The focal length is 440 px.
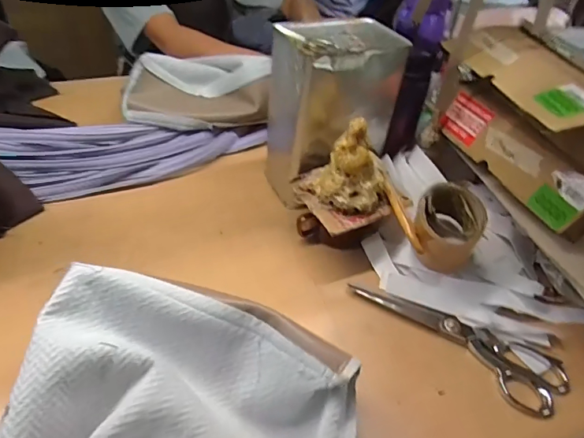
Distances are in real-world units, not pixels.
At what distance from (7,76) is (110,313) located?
67.1 centimetres

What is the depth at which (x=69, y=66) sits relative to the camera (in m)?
2.099

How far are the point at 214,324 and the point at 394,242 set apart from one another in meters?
0.287

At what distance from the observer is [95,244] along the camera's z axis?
560 mm

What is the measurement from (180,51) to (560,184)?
728 mm

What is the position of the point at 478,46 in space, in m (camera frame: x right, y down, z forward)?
(0.238, -0.221, 0.562)

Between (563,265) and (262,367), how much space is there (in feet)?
1.099

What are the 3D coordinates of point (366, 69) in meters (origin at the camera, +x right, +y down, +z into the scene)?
(0.092, -0.184, 0.544)

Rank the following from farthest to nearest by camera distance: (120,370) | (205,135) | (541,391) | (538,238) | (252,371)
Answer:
1. (205,135)
2. (538,238)
3. (541,391)
4. (252,371)
5. (120,370)

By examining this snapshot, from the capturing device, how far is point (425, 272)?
1.812ft

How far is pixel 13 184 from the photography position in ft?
1.865

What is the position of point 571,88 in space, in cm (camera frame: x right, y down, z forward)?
(28.9, -13.5, 45.6)

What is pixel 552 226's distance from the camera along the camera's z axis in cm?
48.4

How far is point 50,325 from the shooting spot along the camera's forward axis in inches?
14.27

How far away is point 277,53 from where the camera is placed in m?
0.562

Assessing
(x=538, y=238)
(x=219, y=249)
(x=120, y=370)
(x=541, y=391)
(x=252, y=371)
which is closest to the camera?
(x=120, y=370)

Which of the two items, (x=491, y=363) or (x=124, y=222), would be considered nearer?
(x=491, y=363)

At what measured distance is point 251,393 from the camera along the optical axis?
0.388 metres

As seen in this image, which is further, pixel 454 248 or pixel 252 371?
pixel 454 248

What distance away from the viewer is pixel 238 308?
39.6 centimetres

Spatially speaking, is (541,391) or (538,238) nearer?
(541,391)

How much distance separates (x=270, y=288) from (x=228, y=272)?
59 millimetres

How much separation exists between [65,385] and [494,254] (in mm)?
492
